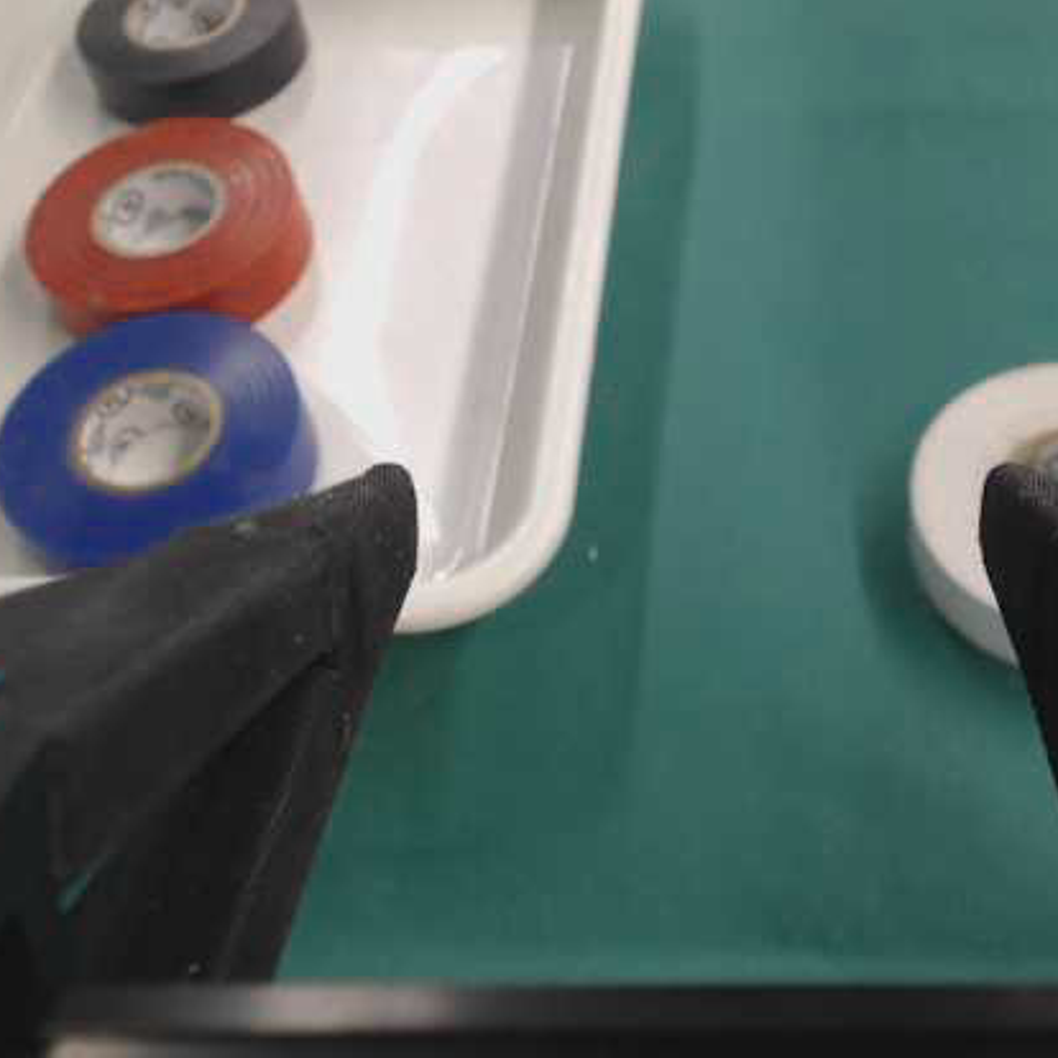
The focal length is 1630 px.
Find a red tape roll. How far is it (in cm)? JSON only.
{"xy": [175, 215], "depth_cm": 44.4}
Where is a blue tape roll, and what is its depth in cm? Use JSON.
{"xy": [164, 425], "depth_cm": 40.4}
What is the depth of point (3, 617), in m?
0.114
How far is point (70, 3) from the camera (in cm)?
52.8
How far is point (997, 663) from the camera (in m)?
0.360
